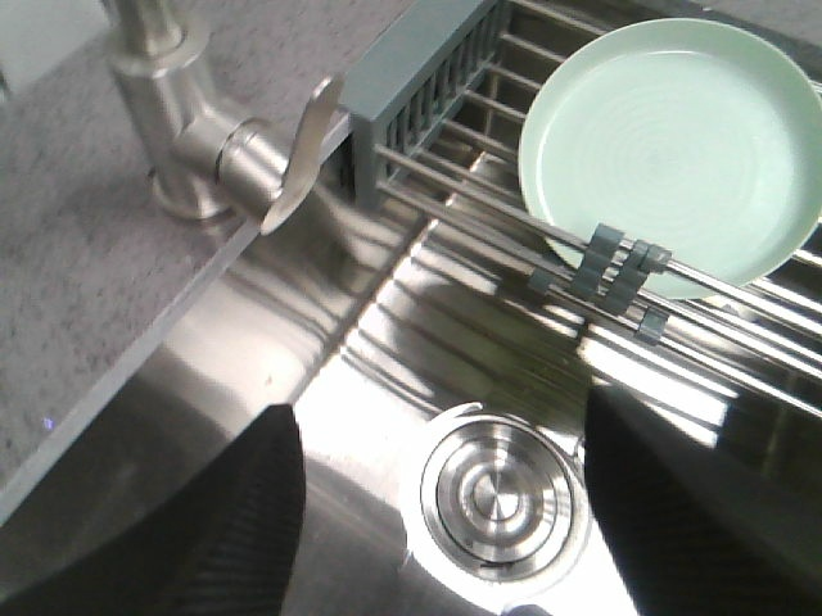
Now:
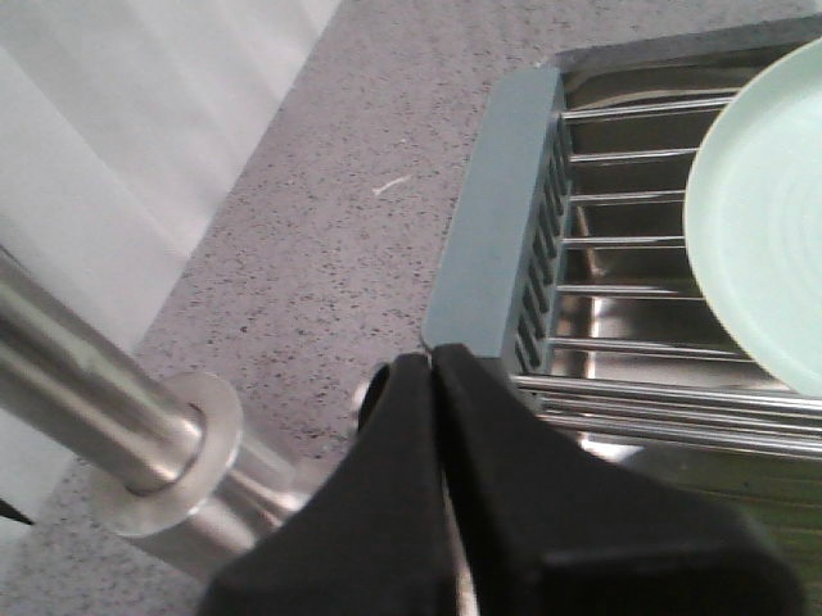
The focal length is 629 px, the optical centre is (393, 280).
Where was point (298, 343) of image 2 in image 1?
[246, 60]
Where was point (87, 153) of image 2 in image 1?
out of view
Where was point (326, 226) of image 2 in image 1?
out of view
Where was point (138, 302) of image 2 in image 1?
out of view
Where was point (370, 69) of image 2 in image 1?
out of view
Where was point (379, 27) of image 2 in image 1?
out of view
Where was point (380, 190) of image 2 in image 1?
out of view
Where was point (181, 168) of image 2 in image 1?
out of view
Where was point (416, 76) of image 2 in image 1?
out of view
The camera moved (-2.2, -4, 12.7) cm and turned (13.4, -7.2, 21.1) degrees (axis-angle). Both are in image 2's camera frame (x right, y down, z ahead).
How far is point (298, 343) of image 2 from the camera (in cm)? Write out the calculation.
Match in image 1: (246, 60)
Lens distortion: small
With the camera's turn undone = (246, 60) rotated by (-13.4, 7.2, -21.1) degrees = (292, 264)
Disparity in y = 264 - 343 = -79 px
Pixels from centre = 264 - 280 = -16 px
Depth = (focal length * move down - pixels from centre * move ahead) / disparity = (629 * (-4) - (-16) * 12.7) / (-79) = (-2516 - (-203.2)) / (-79) = -2312.8 / (-79) = 29.3 cm
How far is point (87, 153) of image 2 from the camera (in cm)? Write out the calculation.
Match in image 1: out of view, so can't triangulate
Depth ≈ 32.9 cm
